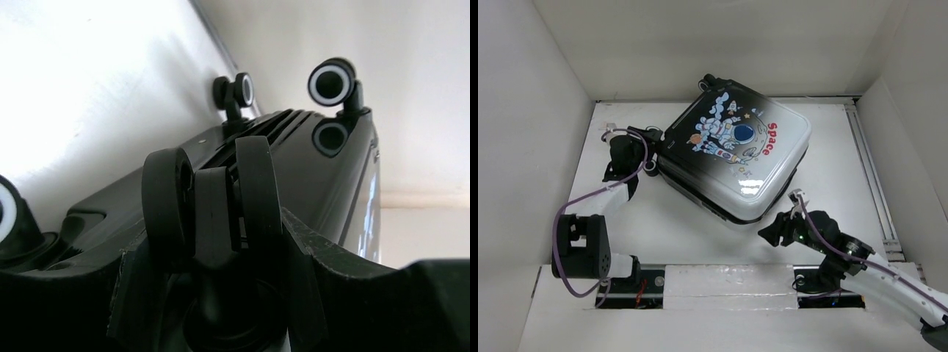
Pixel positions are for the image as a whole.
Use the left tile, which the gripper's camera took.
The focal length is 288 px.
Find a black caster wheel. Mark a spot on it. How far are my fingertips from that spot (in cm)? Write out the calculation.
Where the fingertips would meet: pixel (225, 211), depth ≈ 14.9 cm
Black caster wheel: pixel (168, 213), depth ≈ 10.0 cm
Forward = object depth − fingertip depth = 10.0 − 14.9 = -4.9 cm
Right of the fingertips ≈ -1.8 cm
Down from the fingertips ≈ -0.5 cm
Distance = √(forward² + right² + down²) = √((-4.9)² + (-1.8)² + (-0.5)²) = 5.2 cm
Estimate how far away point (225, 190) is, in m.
0.111
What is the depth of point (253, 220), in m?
0.101
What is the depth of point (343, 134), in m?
0.298
